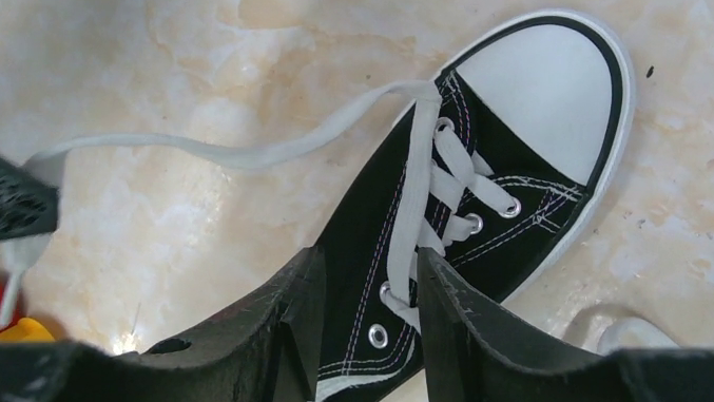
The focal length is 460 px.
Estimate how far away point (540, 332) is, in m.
0.08
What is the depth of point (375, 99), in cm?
22.4
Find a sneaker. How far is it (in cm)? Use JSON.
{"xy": [483, 179], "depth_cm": 17.6}
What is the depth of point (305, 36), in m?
0.23
